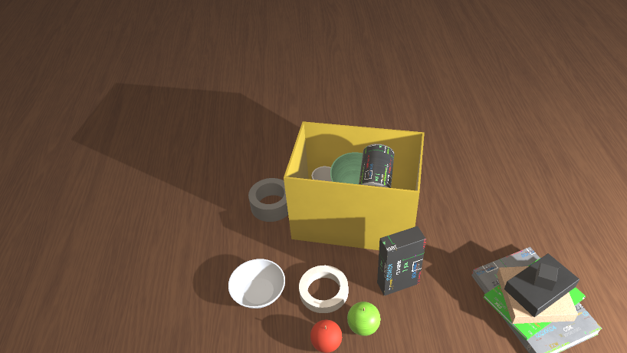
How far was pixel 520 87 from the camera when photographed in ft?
5.689

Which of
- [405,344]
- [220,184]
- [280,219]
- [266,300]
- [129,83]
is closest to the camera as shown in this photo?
[405,344]

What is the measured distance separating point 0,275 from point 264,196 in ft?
2.210

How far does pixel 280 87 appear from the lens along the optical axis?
180.2 centimetres

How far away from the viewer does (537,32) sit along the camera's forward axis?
1966 millimetres

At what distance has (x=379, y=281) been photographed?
3.957 ft

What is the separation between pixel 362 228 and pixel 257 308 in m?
0.303

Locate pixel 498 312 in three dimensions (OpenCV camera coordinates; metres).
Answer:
(0.398, 0.292, 1.134)

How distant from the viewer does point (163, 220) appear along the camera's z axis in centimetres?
140.3

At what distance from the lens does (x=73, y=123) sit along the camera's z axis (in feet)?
5.639

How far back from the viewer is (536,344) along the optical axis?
3.539ft

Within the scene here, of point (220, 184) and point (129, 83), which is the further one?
point (129, 83)

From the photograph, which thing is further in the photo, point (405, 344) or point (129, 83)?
point (129, 83)

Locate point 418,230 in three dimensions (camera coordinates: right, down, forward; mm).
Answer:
(222, 115, 1122)

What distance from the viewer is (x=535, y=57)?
1.849 metres

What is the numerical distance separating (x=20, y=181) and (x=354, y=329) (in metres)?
1.072

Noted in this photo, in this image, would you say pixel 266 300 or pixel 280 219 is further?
pixel 280 219

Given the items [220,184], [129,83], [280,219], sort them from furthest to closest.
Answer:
[129,83], [220,184], [280,219]

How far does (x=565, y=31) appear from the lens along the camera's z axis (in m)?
1.960

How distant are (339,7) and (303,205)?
1.226m

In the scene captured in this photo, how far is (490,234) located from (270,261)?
1.797ft

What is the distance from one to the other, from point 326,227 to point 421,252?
249 mm

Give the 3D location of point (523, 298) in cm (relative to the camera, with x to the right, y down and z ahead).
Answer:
(43.1, 25.2, 108.5)
